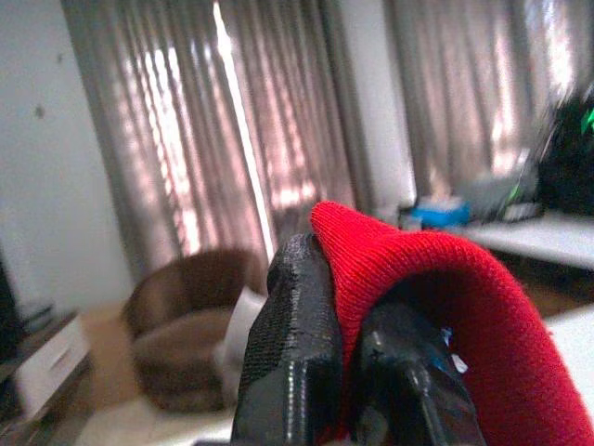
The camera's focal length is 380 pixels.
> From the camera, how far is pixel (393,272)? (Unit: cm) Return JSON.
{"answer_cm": 6.2}
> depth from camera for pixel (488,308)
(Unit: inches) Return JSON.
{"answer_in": 2.6}
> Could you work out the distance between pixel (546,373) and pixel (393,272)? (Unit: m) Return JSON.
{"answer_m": 0.033}
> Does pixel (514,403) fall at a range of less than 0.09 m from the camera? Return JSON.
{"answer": true}
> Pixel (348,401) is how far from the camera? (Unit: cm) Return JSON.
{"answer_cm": 6.3}
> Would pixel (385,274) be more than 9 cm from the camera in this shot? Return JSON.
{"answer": false}
